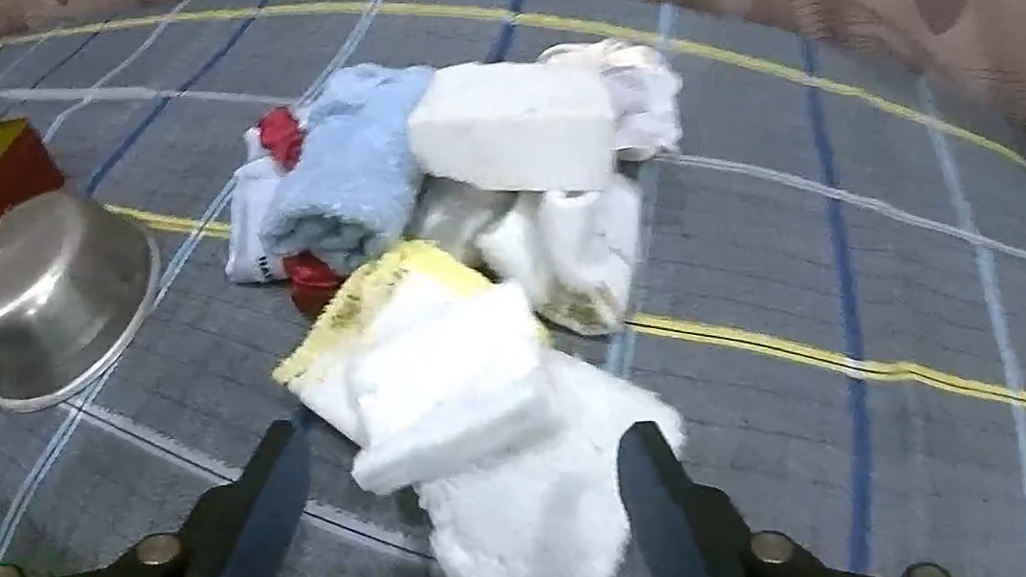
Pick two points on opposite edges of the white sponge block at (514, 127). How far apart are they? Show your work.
Physical size ≈ 6.9 cm
Endpoints: (407, 127), (615, 127)
Apparent size = 615 − 407 = 208 px
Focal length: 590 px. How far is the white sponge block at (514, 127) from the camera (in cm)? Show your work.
Distance from the camera = focal length × physical size ÷ apparent size = 590 × 6.9 ÷ 208 = 19.6 cm
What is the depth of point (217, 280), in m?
0.252
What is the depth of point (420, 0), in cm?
38.9
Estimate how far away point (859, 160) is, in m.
0.283
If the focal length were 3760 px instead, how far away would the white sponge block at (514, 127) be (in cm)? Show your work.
Distance from the camera = focal length × physical size ÷ apparent size = 3760 × 6.9 ÷ 208 = 124.7 cm
